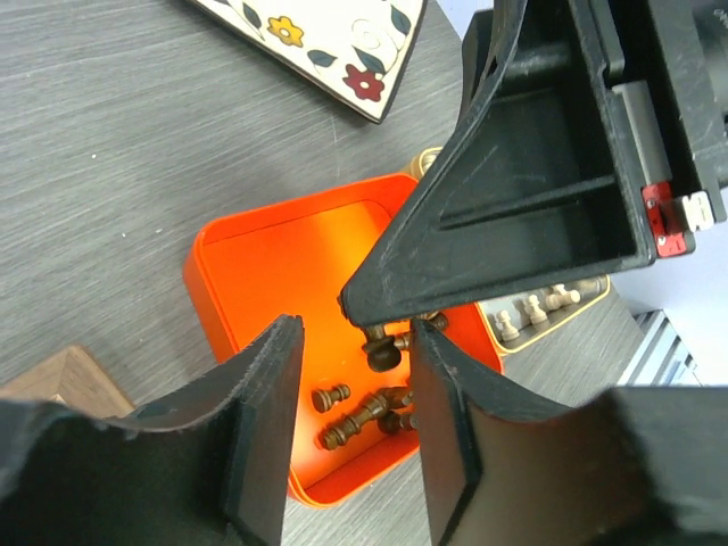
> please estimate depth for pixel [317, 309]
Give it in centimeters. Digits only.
34.3
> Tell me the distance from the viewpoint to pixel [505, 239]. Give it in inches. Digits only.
5.0
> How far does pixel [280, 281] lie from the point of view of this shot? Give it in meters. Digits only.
0.334
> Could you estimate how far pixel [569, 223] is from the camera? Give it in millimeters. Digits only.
127
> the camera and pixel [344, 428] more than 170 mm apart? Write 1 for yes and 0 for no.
1
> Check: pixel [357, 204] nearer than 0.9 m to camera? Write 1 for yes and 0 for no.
1
